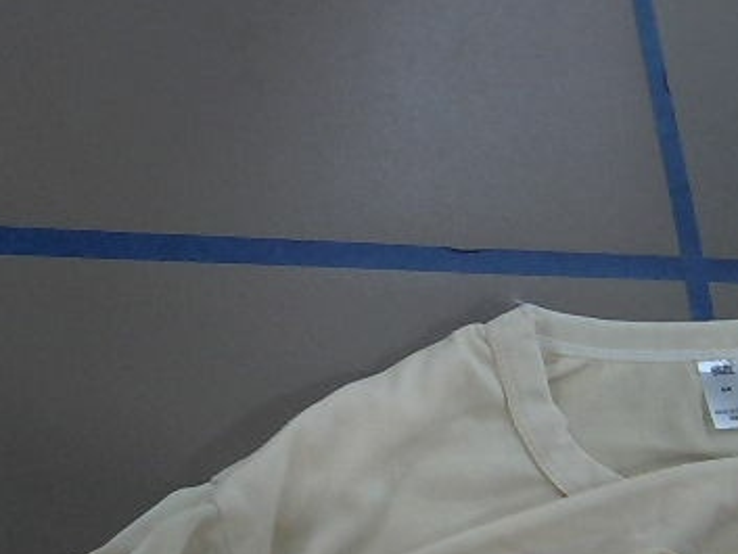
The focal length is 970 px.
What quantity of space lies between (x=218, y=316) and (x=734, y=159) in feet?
0.747

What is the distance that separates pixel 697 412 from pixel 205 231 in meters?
0.192

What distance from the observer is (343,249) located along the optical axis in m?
0.354

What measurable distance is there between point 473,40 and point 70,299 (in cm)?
19.3

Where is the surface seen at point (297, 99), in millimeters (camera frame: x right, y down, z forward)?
(-27, -67, 369)

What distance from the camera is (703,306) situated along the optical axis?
387 mm

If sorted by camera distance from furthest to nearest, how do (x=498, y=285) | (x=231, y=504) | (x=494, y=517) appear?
(x=498, y=285) → (x=494, y=517) → (x=231, y=504)

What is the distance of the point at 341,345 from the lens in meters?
0.341

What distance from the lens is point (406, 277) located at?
357 millimetres

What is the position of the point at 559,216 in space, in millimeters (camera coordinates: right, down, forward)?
(73, -23, 383)

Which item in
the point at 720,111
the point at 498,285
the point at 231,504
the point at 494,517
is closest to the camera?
the point at 231,504

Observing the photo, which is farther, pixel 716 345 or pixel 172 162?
pixel 716 345

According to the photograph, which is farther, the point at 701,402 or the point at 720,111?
the point at 720,111

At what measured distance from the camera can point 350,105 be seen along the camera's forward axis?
375 millimetres

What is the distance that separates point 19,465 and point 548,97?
0.247 m

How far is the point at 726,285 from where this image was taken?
39.3 cm

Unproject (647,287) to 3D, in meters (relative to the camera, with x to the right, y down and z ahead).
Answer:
(0.107, 0.004, 0.383)

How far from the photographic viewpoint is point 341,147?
367mm

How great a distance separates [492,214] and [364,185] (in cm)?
5.1

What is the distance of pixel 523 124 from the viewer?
39.3cm

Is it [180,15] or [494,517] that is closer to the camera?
[494,517]

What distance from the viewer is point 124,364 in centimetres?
31.8

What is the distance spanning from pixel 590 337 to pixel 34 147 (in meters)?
0.212
